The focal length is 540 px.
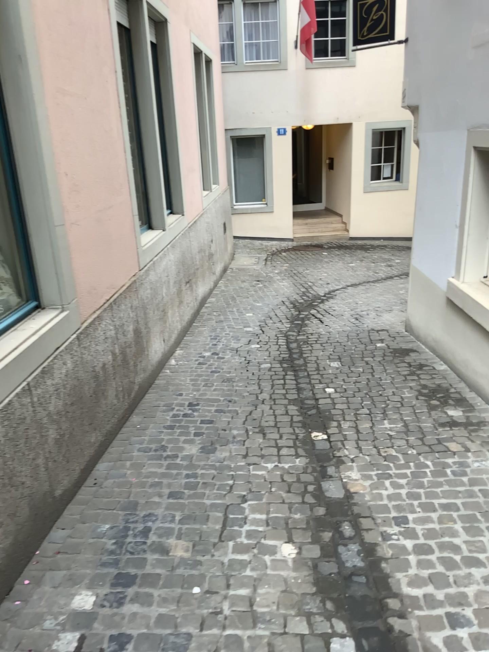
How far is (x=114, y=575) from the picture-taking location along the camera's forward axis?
2328 mm

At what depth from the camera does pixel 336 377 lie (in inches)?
181

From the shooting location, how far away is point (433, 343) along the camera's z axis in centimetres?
488

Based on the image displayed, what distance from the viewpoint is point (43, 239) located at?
9.47 ft

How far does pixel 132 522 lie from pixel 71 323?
43.0 inches

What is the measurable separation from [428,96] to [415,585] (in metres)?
3.66

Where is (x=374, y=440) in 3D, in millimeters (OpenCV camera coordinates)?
(836, 778, 3463)

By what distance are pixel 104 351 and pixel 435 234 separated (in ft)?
9.44

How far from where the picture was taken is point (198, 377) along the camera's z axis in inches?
187

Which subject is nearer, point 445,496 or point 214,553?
point 214,553

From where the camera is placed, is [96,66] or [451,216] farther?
[451,216]

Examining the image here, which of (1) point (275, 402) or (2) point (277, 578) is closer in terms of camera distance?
(2) point (277, 578)

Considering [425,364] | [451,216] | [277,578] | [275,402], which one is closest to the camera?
[277,578]

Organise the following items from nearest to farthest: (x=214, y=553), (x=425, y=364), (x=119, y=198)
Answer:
(x=214, y=553) → (x=119, y=198) → (x=425, y=364)

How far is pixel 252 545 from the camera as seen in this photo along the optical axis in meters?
2.53

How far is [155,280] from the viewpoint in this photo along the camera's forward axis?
4852 millimetres

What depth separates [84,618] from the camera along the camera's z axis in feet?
6.88

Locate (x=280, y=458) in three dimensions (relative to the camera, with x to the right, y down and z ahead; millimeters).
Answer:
(225, 854, 3316)

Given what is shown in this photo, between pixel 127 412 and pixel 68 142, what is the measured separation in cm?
191

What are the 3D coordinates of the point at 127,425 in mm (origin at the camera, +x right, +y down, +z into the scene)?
(-814, 747, 3803)

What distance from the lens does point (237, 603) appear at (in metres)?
2.16

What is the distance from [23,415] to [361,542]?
1648mm

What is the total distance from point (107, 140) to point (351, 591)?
2.98 meters
